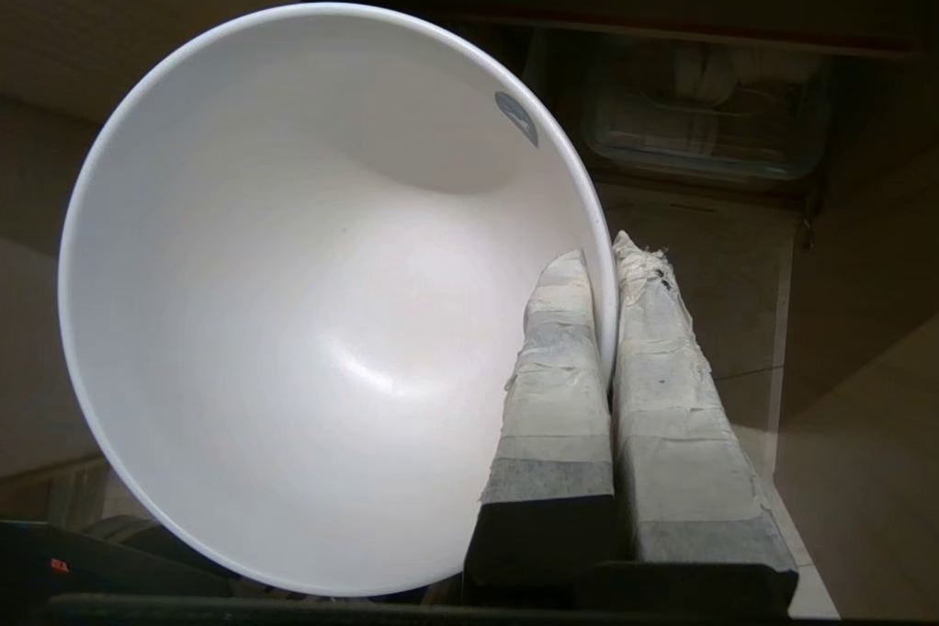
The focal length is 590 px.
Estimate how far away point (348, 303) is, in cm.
16.8
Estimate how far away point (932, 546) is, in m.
0.390
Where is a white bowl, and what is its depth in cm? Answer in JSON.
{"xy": [313, 295], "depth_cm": 16.5}
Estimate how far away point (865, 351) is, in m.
0.553
